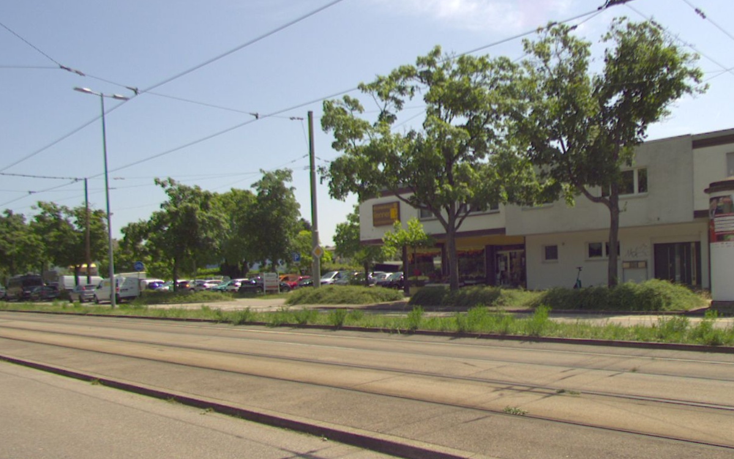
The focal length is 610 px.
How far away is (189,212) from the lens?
44753 mm

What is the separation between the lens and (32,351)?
15347 millimetres

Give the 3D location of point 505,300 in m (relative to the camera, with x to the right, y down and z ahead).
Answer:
(5.70, 2.82, 24.41)

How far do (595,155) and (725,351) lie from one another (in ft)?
42.2

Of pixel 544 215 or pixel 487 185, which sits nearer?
pixel 487 185

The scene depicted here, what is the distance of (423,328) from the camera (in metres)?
14.3

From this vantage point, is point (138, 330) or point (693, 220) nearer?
point (138, 330)

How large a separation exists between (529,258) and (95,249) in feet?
144

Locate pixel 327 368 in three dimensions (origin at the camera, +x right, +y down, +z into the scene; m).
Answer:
(-0.64, 2.24, 10.11)

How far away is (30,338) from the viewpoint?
1929 cm

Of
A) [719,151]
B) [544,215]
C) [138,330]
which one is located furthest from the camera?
[544,215]

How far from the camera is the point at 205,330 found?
777 inches

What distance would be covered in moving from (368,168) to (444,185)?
142 inches

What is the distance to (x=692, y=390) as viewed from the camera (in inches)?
263

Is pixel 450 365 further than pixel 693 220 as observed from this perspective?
No

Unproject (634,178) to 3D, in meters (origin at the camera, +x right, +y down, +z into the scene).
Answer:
(12.63, -2.38, 27.91)

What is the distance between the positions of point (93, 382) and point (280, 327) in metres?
8.20

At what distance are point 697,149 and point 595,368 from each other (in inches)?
833

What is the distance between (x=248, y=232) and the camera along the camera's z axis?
49153 millimetres

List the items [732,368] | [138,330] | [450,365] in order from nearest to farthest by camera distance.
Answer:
1. [732,368]
2. [450,365]
3. [138,330]

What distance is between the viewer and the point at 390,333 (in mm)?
14737

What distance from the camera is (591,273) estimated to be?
31243 mm

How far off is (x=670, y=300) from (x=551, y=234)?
42.2 ft
